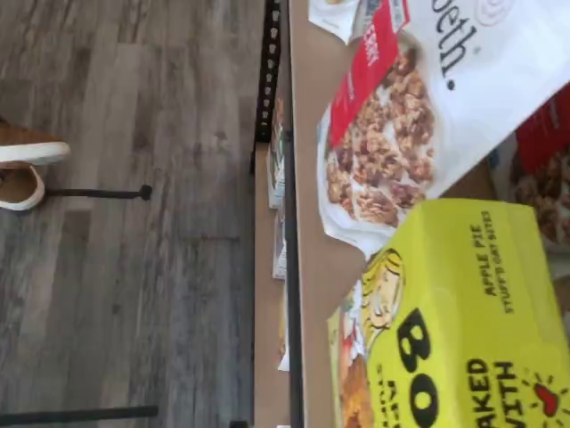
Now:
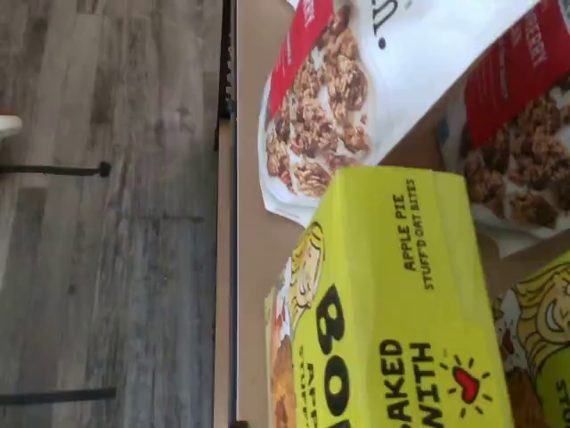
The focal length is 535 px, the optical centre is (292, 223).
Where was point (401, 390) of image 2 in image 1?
[488, 405]
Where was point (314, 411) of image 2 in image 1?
[397, 425]
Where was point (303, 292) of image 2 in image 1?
[379, 313]
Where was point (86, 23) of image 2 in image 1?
[127, 52]
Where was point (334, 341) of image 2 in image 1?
[420, 360]
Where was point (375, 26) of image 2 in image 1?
[443, 69]
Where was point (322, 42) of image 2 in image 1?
[388, 81]
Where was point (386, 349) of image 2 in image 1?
[473, 367]
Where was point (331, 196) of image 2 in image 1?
[410, 226]
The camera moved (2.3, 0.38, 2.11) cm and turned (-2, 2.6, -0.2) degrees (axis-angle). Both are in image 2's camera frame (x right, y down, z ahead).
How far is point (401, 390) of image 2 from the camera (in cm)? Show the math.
Same point in image 1: (488, 405)
Lens distortion: small
Without the rotation = (488, 405) rotated by (2, -2.6, 0.2) degrees = (458, 382)
Shift in x = 458 - 401 = 57 px
Pixels from centre = 458 - 292 = 166 px
Depth = (focal length * move right - pixels from centre * move ahead) / shift = (535 * 2.3 - 166 * 2.11) / 57 = (1230.5 - 350.26) / 57 = 880.24 / 57 = 15.4 cm
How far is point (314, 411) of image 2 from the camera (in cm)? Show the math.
Same point in image 1: (397, 425)
Lens distortion: small
Without the rotation = (397, 425) rotated by (2, -2.6, 0.2) degrees = (370, 403)
Shift in x = 370 - 314 = 56 px
Pixels from centre = 370 - 292 = 78 px
Depth = (focal length * move right - pixels from centre * move ahead) / shift = (535 * 2.3 - 78 * 2.11) / 56 = (1230.5 - 164.58) / 56 = 1065.92 / 56 = 19.0 cm
